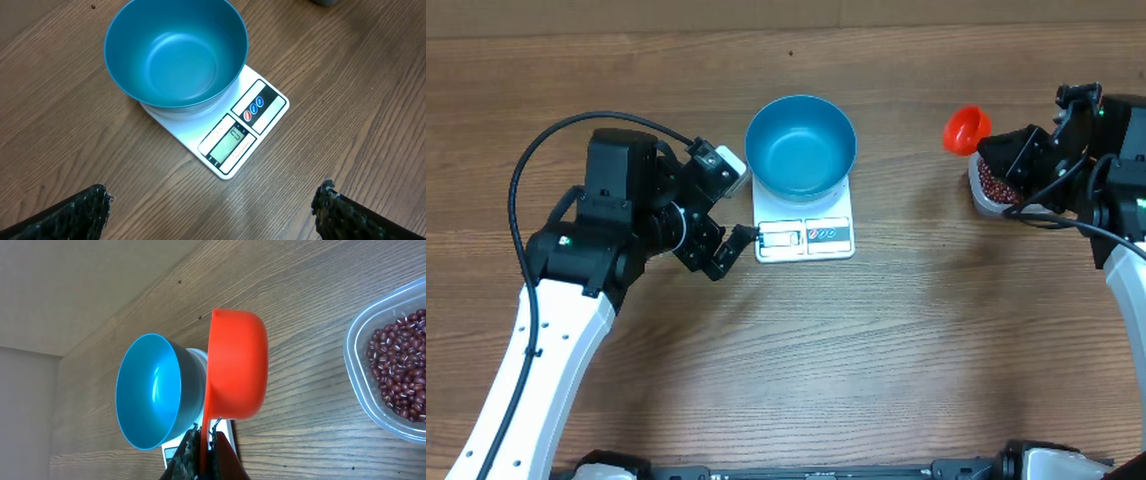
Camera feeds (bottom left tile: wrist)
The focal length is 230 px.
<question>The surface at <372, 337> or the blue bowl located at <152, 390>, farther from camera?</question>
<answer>blue bowl located at <152, 390></answer>
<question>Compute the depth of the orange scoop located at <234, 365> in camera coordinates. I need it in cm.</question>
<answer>9</answer>
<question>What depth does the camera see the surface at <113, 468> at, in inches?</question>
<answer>22</answer>
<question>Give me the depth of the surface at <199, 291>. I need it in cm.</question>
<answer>45</answer>
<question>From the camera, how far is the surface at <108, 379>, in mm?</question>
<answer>642</answer>
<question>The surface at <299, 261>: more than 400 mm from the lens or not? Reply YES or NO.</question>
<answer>NO.</answer>
